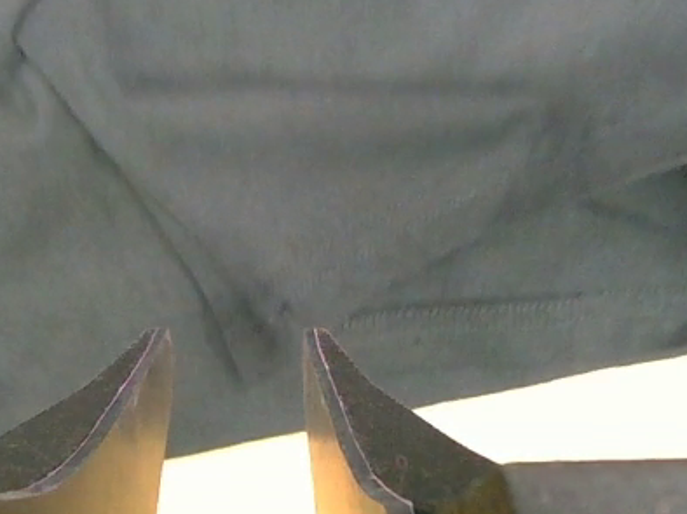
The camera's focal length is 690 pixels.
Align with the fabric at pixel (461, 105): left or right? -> right
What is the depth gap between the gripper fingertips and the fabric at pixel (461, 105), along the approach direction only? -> about 3.5 inches
